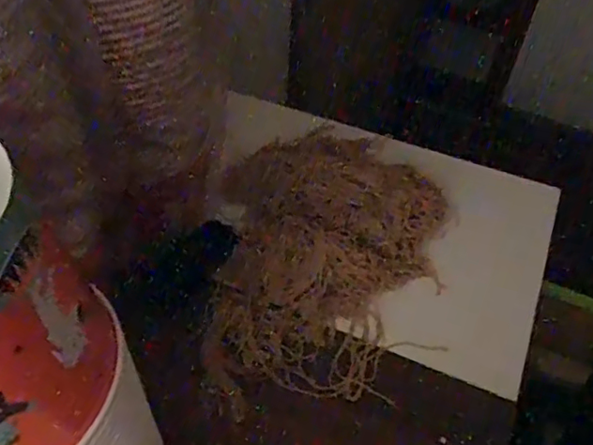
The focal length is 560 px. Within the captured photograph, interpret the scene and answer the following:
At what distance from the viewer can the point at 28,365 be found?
245 mm

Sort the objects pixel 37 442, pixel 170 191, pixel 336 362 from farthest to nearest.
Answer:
1. pixel 170 191
2. pixel 336 362
3. pixel 37 442

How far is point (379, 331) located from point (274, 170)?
0.220 metres

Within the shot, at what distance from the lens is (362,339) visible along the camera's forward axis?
60.5 centimetres

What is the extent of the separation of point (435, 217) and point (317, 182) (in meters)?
0.164

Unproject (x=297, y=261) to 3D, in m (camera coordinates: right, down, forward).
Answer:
(0.002, 0.043, 0.612)

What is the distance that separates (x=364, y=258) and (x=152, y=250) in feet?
0.782

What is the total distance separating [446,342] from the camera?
611mm

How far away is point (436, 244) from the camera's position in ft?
2.266

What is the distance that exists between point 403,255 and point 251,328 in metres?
0.206

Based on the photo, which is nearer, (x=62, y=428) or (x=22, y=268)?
(x=22, y=268)

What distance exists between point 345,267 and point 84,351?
0.372m

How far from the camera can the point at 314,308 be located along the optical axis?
2.010 feet

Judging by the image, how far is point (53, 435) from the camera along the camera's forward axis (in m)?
0.272

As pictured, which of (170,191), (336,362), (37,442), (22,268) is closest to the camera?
(22,268)

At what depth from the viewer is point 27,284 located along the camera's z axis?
0.781 ft

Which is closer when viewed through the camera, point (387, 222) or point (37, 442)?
point (37, 442)

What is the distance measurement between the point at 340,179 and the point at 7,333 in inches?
18.63

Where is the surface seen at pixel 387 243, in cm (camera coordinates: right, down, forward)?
(10.7, 2.5, 66.4)

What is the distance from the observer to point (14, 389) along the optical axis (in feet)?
0.792

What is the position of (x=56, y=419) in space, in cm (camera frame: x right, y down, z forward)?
(-11.5, 9.4, 26.9)

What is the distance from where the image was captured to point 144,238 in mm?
629
